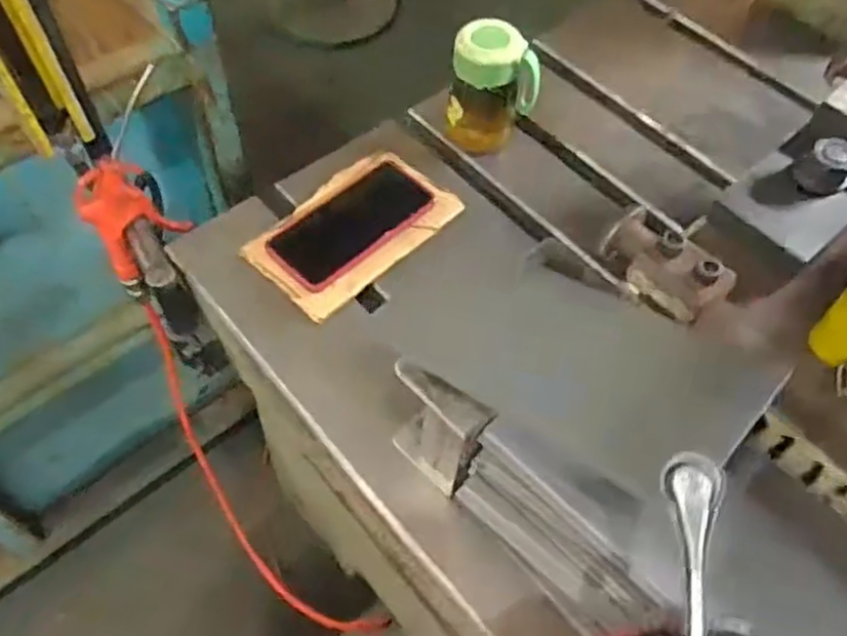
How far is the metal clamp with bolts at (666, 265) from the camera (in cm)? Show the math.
Edges: (611, 224), (723, 298)
Real size ≈ 9.5 cm
Size in the image = √((723 - 611)² + (298 - 224)²) = 134 px
Focal length ≈ 720 px
Depth = focal length × real size / size in the image = 720 × 9.5 / 134 = 51.0 cm
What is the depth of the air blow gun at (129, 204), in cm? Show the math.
Edges: (106, 157), (138, 296)
Real size ≈ 14.3 cm
Size in the image = √((138 - 106)² + (296 - 157)²) = 143 px
Depth = focal length × real size / size in the image = 720 × 14.3 / 143 = 72.0 cm
